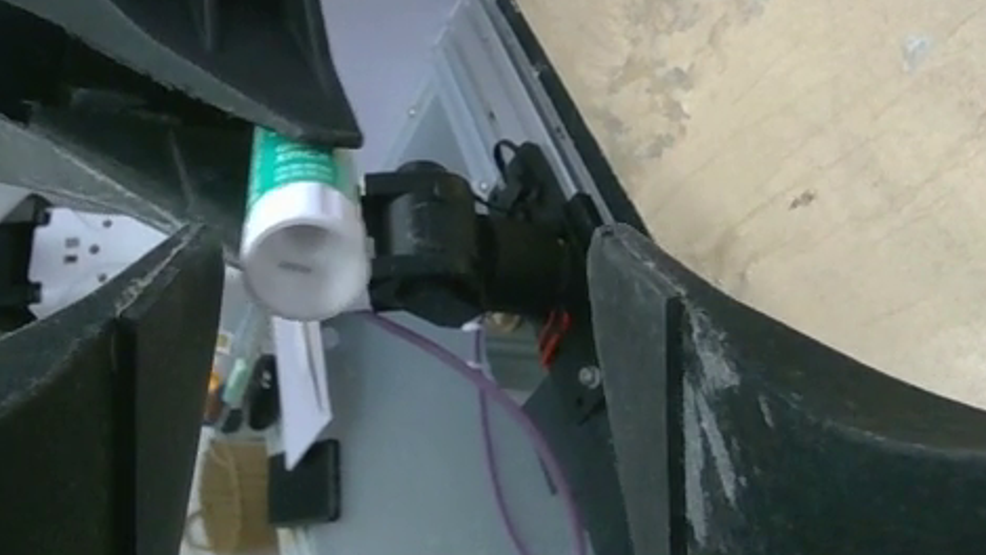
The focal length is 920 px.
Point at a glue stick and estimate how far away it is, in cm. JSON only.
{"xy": [303, 247], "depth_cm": 14.3}
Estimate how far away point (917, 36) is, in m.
0.409
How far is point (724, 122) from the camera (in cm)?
51.0
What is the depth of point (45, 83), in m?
0.205
